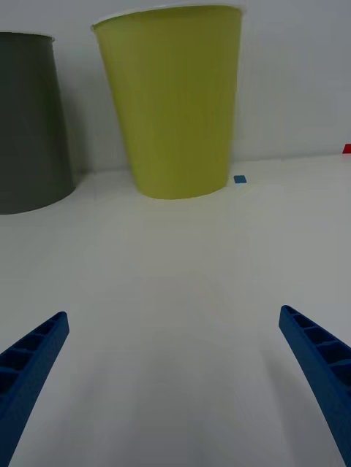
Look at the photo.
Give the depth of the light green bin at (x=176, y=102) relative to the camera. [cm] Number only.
35.8
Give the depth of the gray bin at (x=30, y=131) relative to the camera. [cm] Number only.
39.8
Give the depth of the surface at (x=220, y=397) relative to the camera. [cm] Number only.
16.6
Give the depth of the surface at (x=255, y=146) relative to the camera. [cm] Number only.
56.4
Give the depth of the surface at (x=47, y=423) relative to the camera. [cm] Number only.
16.1
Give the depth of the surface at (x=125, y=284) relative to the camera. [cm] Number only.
26.3
